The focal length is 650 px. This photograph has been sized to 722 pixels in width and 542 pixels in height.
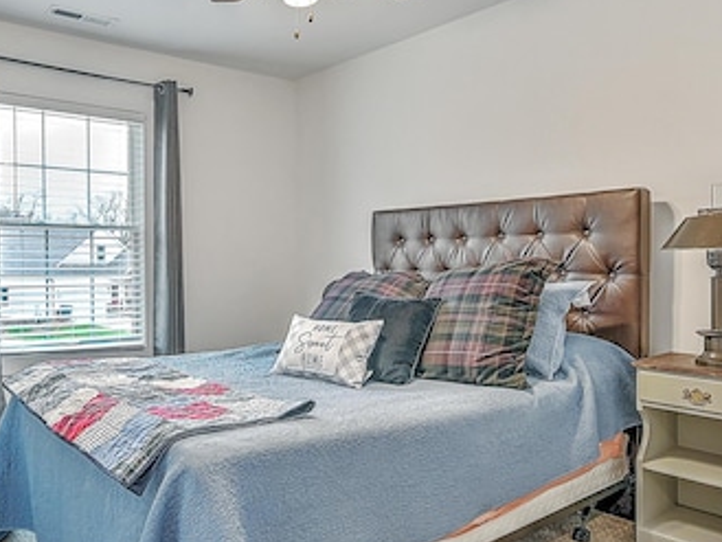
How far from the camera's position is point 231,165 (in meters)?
4.69

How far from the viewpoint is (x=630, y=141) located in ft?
10.2

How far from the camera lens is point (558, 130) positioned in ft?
11.1

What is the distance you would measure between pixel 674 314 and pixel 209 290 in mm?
2952

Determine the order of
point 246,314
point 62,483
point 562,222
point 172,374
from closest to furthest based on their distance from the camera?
point 62,483
point 172,374
point 562,222
point 246,314

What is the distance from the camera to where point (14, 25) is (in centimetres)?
370

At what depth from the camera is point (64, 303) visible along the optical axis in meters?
3.97

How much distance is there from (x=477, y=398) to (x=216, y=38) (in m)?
2.87

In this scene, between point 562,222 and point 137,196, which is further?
point 137,196

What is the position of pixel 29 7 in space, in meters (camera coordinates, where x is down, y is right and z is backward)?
(-1.45, -1.83, -3.45)

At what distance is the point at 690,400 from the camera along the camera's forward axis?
251 cm

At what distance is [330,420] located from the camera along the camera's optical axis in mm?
1926

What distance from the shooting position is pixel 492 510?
2211mm

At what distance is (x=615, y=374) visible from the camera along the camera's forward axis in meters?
2.82

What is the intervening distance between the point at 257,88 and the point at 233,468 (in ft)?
12.5

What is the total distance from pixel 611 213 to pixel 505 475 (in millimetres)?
1375

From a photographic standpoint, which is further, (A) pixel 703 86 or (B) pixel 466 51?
(B) pixel 466 51

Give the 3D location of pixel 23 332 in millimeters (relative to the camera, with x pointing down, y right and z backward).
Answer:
(369, -2044, -3788)

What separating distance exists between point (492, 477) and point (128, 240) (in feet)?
9.83

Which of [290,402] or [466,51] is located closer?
[290,402]

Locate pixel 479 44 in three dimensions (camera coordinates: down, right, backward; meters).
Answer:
(-1.29, 0.66, -3.71)

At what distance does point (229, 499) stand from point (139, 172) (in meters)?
3.24

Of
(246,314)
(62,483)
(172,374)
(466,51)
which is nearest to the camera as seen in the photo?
(62,483)
